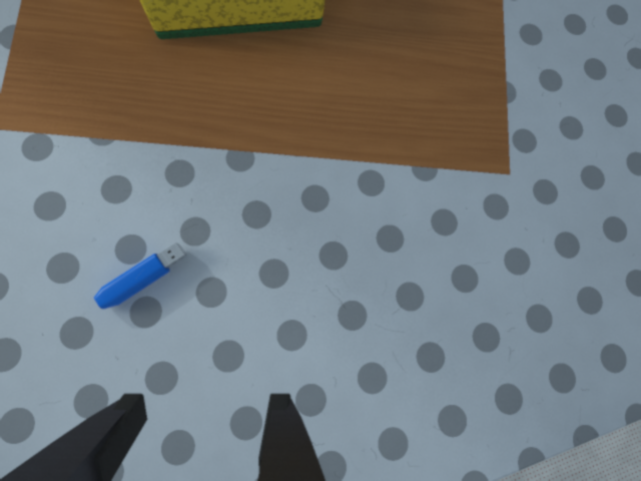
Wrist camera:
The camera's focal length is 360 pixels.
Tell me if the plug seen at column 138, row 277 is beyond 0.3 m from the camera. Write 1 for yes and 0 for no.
0

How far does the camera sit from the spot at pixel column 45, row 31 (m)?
0.216 m.

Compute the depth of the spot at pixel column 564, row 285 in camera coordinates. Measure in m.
0.220 m.

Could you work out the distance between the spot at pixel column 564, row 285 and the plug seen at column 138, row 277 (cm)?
24.4 cm.

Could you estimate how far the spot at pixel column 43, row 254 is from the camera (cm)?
19.5 cm.

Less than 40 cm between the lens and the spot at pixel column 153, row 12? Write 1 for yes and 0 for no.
1

